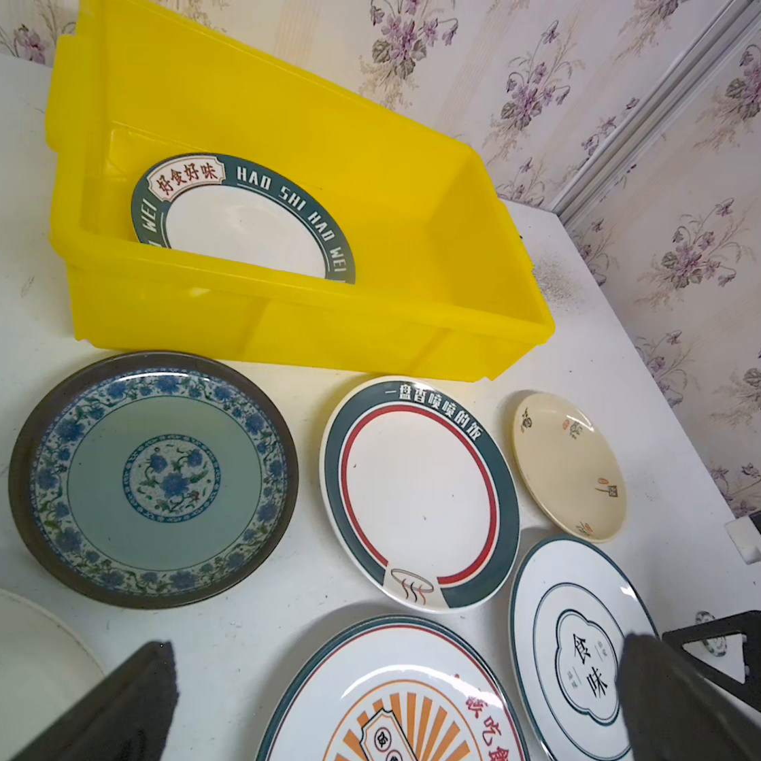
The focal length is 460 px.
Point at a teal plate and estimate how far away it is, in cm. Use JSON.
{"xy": [154, 457], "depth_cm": 28.0}
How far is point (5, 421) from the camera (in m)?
0.26
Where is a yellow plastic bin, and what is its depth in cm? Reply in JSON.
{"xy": [158, 89], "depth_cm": 37.4}
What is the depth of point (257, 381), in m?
0.34
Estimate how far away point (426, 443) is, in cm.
39.1
